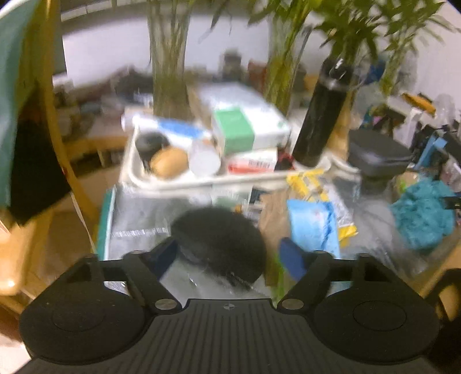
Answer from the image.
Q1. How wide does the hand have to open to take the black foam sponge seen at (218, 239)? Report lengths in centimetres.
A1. 8.1

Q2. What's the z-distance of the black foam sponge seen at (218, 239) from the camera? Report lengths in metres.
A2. 0.255

